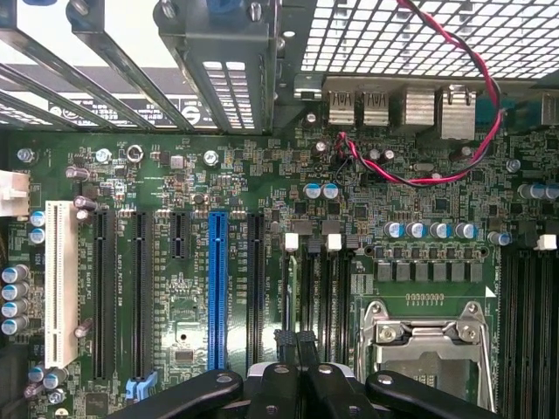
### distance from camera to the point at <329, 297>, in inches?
7.6 inches

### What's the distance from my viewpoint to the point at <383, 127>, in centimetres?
18.7 centimetres

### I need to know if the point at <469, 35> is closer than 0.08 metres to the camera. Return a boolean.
False

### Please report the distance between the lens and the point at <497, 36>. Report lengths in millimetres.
119 millimetres

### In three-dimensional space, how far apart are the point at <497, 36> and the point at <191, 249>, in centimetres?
16.6 centimetres

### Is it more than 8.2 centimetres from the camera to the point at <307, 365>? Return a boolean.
True

